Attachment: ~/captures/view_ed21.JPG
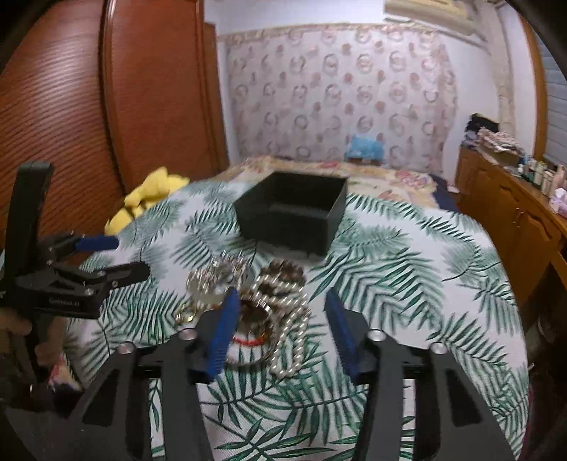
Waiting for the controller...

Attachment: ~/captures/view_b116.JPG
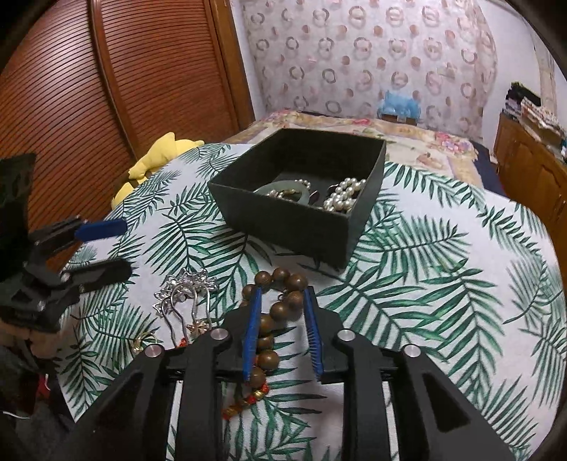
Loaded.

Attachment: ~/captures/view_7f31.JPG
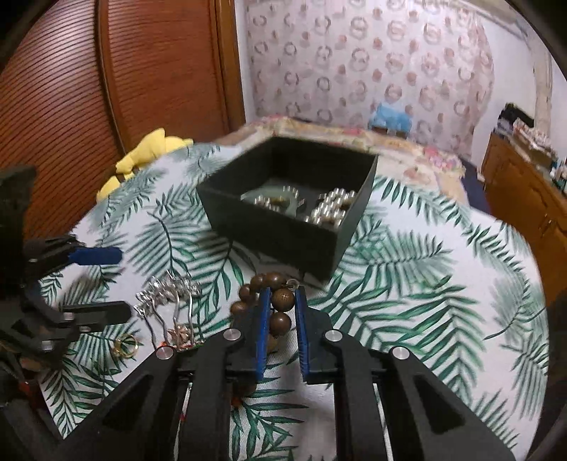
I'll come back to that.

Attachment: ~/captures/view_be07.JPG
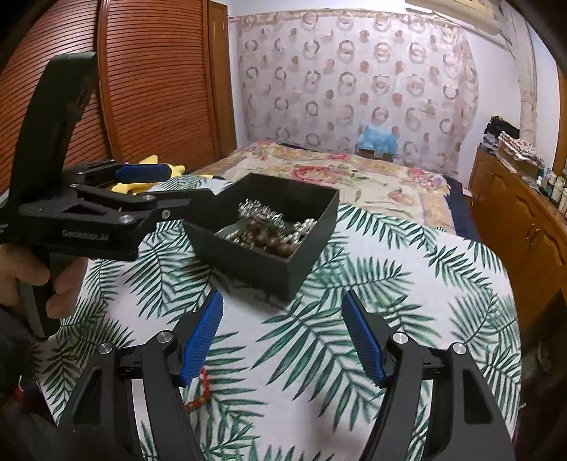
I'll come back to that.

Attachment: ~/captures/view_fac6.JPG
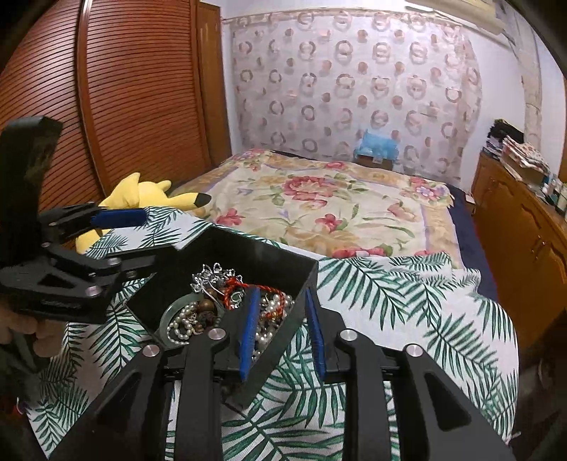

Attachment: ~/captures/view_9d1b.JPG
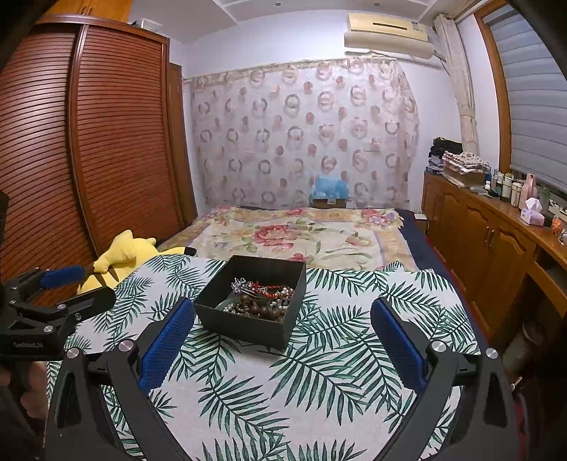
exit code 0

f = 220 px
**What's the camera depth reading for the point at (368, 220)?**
around 51.5 in

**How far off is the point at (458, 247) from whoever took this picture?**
around 48.5 in

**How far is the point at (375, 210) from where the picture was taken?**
around 55.9 in

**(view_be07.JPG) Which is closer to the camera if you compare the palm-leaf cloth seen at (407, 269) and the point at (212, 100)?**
the palm-leaf cloth seen at (407, 269)

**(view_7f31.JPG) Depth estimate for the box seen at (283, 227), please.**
around 5.8 in

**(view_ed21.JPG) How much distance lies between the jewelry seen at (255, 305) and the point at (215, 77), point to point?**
around 98.6 in

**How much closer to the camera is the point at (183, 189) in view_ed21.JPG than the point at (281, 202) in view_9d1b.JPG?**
68.4 in

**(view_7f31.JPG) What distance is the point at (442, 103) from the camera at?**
around 46.8 in

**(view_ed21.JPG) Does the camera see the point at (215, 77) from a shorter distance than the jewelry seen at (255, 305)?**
no

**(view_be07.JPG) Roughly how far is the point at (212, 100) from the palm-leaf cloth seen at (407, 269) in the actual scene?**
around 56.0 in

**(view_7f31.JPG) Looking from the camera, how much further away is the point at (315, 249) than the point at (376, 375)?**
around 3.3 in

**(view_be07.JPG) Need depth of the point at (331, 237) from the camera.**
around 10.4 in

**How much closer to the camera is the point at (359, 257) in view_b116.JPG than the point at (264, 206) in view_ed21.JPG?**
7.3 in

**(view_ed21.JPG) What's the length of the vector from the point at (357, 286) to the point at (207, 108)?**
around 58.0 in

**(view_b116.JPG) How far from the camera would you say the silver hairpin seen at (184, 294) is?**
around 6.8 in

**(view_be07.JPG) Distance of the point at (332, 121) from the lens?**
around 70.6 in

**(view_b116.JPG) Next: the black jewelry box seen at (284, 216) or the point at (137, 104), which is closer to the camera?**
the black jewelry box seen at (284, 216)

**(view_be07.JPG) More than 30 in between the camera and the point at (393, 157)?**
yes

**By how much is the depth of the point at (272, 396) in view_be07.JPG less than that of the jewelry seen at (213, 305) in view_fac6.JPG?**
2.3 in

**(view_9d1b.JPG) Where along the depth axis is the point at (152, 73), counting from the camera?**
around 34.5 in

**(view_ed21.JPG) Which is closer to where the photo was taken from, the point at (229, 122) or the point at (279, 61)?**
the point at (279, 61)

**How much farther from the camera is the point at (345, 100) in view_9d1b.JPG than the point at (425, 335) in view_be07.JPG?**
60.3 in

